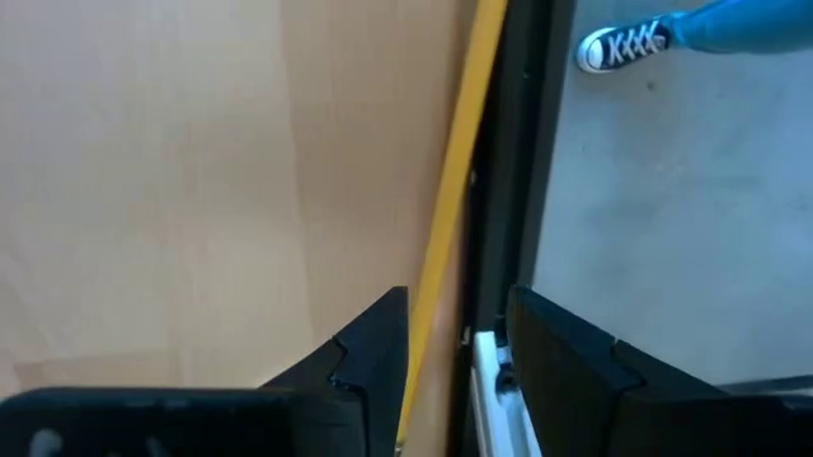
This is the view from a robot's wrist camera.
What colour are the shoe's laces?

White.

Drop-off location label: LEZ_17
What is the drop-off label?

The drop-off label is LEZ_17.

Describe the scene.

A pale wooden surface with a yellow strip fills the left side, next to a black frame. On the right is a grey floor where someone in blue trousers and a dark canvas shoe is standing. The dark jaws of a gripper reach in from the bottom.

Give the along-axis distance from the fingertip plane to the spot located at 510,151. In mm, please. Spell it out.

twenty-one millimetres

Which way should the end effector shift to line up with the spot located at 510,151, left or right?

right

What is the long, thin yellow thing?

It is a yellow strip running along the pale wooden surface.

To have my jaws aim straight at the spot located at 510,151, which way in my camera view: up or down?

up

